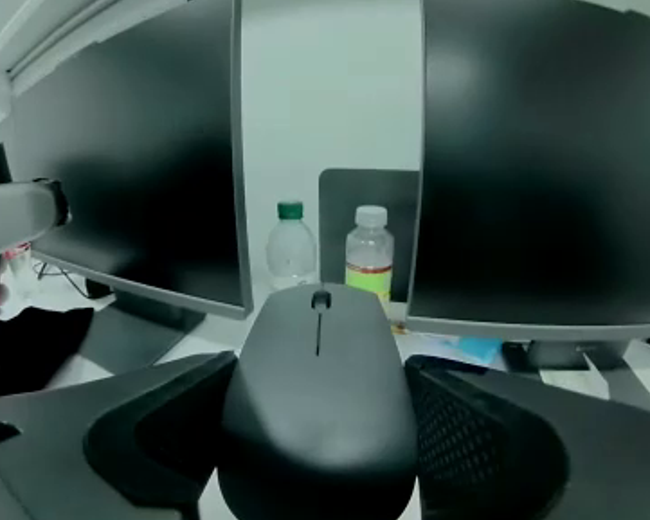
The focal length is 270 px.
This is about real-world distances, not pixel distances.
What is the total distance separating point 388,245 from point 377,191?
0.113 metres

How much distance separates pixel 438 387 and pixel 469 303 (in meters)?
0.186

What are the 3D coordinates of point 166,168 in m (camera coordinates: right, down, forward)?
(-0.156, -0.086, 0.232)

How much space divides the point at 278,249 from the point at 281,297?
0.696ft

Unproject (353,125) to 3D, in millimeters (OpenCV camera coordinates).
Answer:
(74, -335, 622)

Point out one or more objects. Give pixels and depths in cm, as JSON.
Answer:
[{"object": "dark grey mouse", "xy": [321, 391], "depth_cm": 7.5}]

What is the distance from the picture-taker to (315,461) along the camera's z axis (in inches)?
2.40

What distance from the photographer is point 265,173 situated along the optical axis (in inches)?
28.74

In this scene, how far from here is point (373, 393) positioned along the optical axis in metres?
0.075

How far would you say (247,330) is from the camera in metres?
0.439

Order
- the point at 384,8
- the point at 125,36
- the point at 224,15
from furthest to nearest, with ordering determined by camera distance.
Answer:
the point at 384,8
the point at 125,36
the point at 224,15

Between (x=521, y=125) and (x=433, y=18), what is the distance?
0.112 meters

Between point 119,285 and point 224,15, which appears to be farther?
point 119,285

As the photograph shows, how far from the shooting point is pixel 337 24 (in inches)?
20.87

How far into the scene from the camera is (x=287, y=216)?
1.037ft

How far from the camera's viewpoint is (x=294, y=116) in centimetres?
65.0

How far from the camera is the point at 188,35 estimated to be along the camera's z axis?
7.05 inches

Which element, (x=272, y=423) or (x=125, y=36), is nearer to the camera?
(x=272, y=423)
